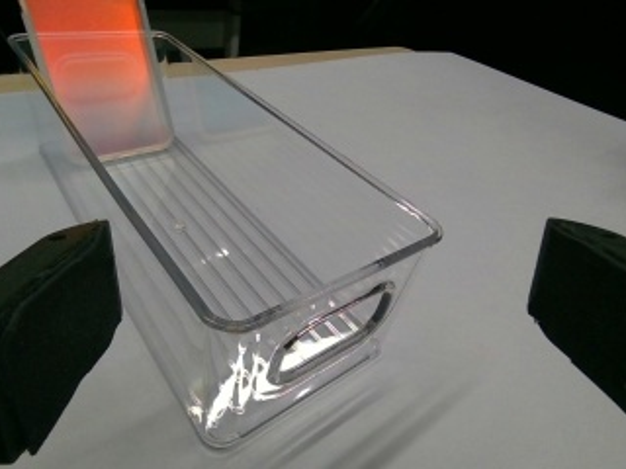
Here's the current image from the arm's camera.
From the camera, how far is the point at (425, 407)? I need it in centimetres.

18.8 centimetres

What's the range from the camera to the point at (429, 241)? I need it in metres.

0.156 metres

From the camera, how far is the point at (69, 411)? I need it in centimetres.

15.6 centimetres

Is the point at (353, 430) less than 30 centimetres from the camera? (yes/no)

Yes

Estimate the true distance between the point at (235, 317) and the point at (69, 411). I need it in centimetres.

7.7 centimetres

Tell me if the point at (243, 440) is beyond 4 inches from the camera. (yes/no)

Yes

